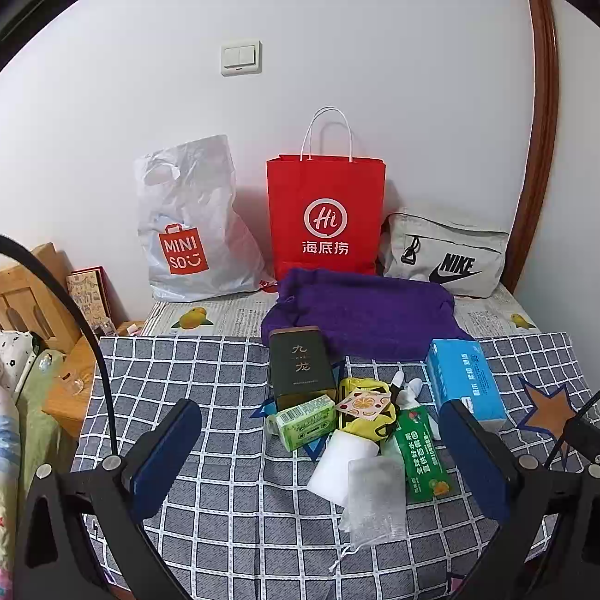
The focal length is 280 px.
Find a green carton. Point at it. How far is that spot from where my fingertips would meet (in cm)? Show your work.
Where the fingertips would meet: pixel (320, 395), depth ≈ 13.1 cm
Green carton: pixel (303, 423), depth ≈ 31.9 cm
Forward = object depth - fingertip depth = 31.9 - 13.1 = 18.8 cm
Right of the fingertips ≈ -2.0 cm
Down from the fingertips ≈ 8.5 cm
Straight-line distance = sqrt(forward^2 + right^2 + down^2) = sqrt(18.8^2 + (-2.0)^2 + 8.5^2) = 20.7 cm
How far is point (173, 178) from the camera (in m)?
0.380
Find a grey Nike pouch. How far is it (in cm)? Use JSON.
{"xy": [450, 259], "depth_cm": 58.1}
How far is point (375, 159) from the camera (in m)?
0.565
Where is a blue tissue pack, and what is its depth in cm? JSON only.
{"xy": [464, 379], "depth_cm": 36.0}
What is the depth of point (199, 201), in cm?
42.5
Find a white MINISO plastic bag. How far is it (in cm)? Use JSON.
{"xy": [187, 231], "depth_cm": 44.2}
